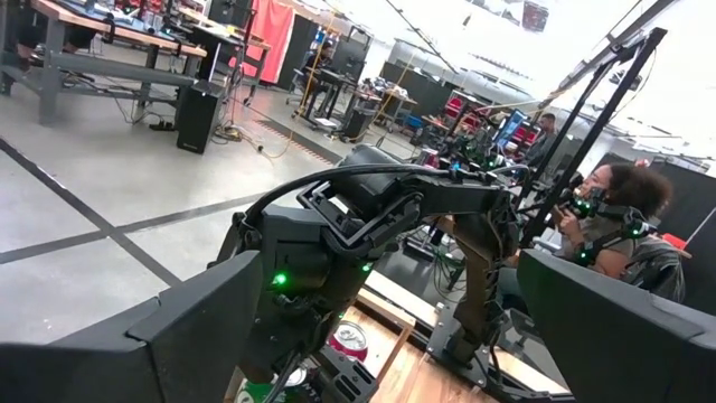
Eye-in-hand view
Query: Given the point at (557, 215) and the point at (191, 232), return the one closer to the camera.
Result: the point at (557, 215)
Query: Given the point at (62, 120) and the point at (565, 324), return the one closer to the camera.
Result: the point at (565, 324)
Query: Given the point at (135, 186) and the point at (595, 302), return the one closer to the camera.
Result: the point at (595, 302)
